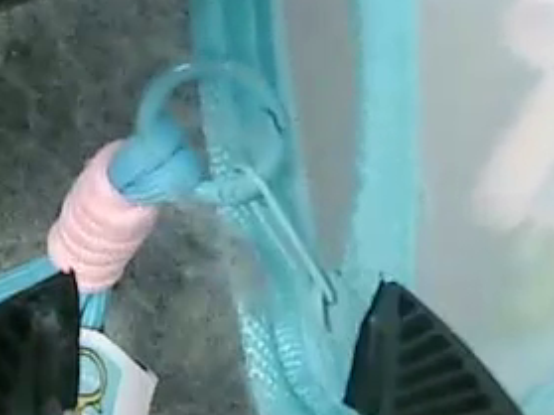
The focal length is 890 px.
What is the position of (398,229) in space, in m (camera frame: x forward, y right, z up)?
(0.144, 0.019, -0.003)

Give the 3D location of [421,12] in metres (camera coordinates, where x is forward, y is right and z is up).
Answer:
(0.246, 0.039, 0.052)

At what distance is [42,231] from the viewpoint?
0.216m

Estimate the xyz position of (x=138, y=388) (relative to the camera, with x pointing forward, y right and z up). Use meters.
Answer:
(0.225, -0.035, -0.045)

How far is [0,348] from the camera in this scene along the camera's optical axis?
0.109 metres

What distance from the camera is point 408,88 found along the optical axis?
137mm

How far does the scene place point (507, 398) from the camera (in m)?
0.105

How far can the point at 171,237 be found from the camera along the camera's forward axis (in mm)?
226

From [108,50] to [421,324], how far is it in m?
0.130

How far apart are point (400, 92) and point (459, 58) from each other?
11.9cm

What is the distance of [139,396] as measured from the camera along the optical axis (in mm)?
225

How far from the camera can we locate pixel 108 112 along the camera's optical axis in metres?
0.221

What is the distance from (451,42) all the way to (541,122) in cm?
3.4

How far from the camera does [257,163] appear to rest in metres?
0.149

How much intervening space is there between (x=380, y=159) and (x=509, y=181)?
0.409 ft

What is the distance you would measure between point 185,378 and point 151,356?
1.1 cm

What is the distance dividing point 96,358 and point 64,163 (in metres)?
0.049

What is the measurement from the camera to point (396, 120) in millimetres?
138
